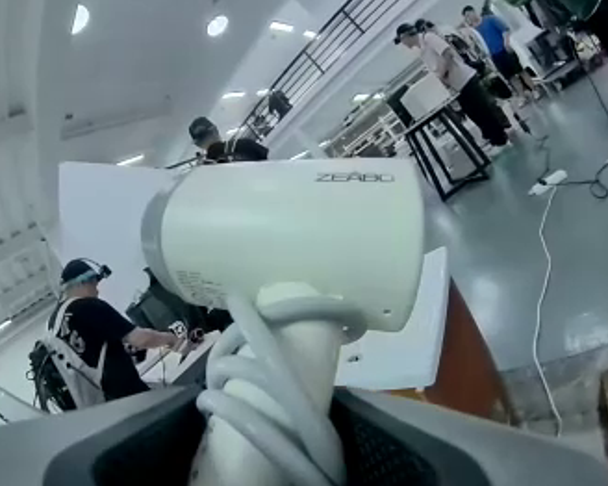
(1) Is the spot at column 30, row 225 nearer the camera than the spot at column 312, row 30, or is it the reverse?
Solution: the spot at column 30, row 225
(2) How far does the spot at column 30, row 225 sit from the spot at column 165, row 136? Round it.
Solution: 6.3 meters
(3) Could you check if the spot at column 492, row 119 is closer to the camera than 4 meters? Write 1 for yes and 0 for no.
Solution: 1
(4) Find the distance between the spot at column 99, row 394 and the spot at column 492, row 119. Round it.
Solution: 3.8 meters
